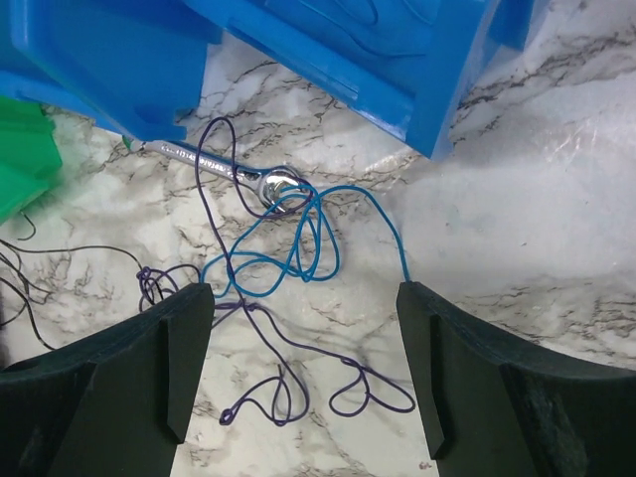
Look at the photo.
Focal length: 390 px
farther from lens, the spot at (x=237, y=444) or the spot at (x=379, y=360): The spot at (x=237, y=444)
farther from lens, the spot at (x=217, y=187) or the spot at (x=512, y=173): The spot at (x=217, y=187)
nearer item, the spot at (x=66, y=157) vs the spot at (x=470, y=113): The spot at (x=470, y=113)
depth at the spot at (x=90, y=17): 16.8 centimetres
